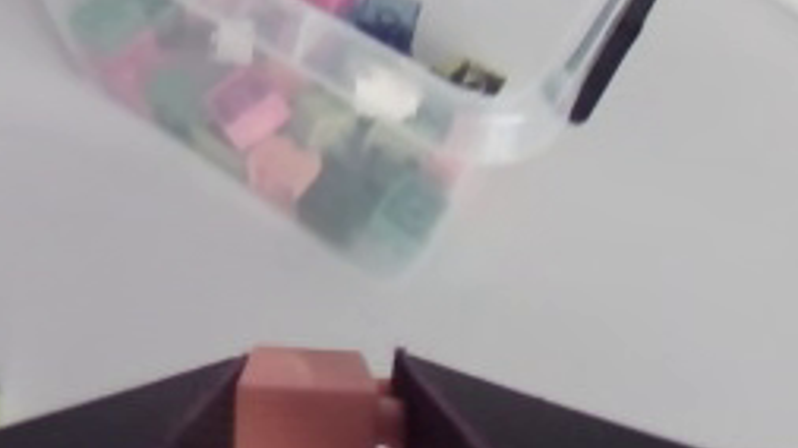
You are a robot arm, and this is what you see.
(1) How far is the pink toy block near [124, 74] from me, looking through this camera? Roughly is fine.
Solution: ~0.35 m
